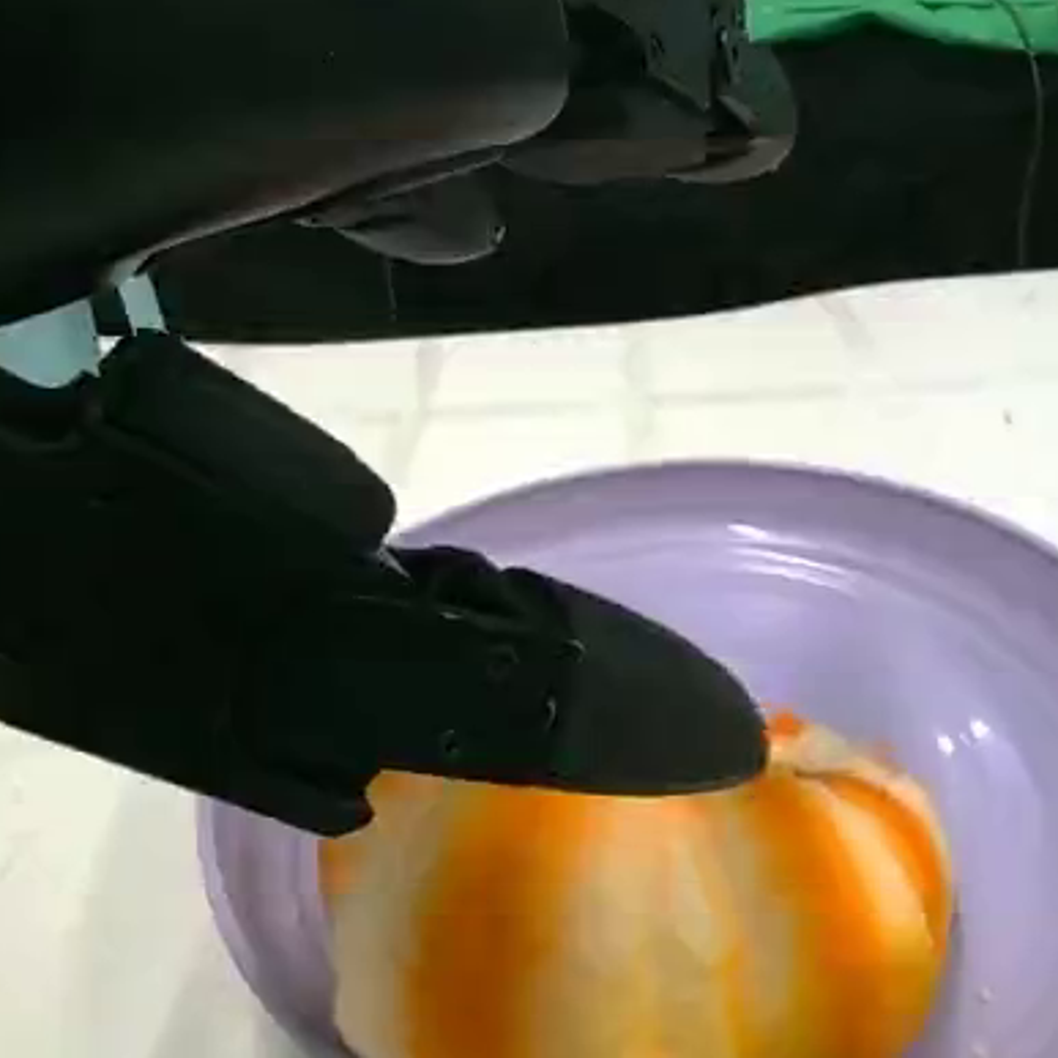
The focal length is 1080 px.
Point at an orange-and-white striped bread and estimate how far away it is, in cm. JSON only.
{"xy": [657, 925], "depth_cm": 14.4}
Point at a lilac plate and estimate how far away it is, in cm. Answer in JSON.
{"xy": [1012, 652], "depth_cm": 24.6}
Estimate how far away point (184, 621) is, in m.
0.091
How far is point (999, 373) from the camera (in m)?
0.414
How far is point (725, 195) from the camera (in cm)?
72.6
